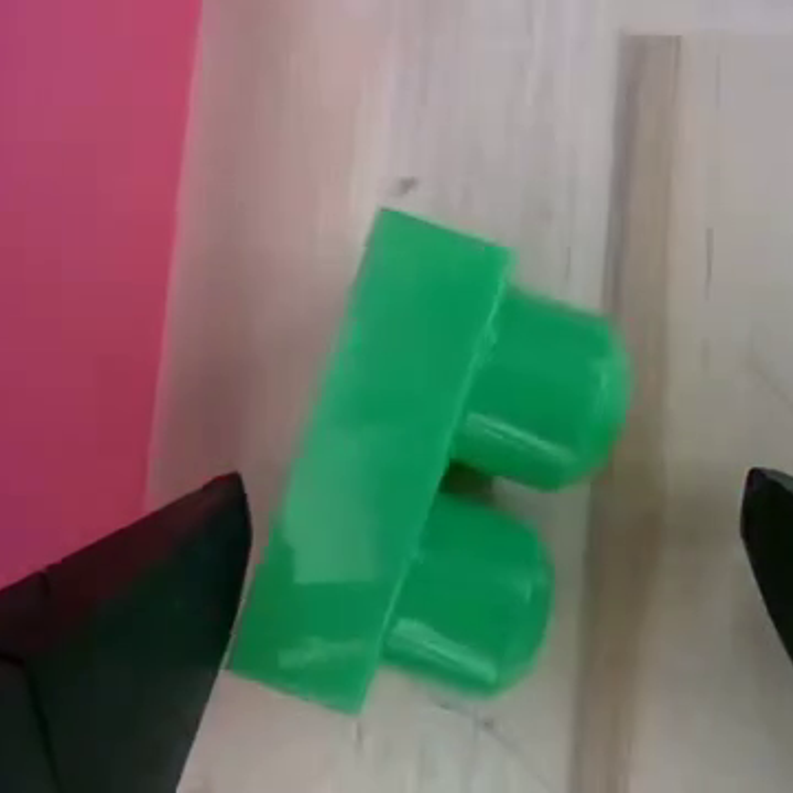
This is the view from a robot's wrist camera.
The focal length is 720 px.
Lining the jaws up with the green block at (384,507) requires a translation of 18 mm left and 11 mm up.
